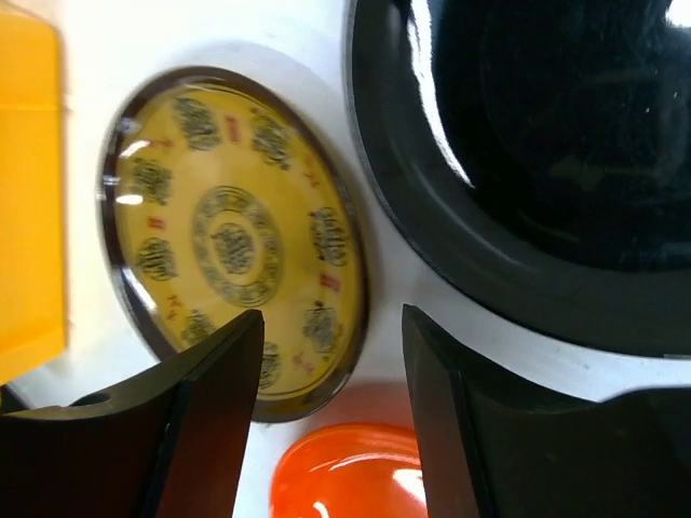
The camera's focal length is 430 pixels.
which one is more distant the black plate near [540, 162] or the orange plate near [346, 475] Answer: The orange plate.
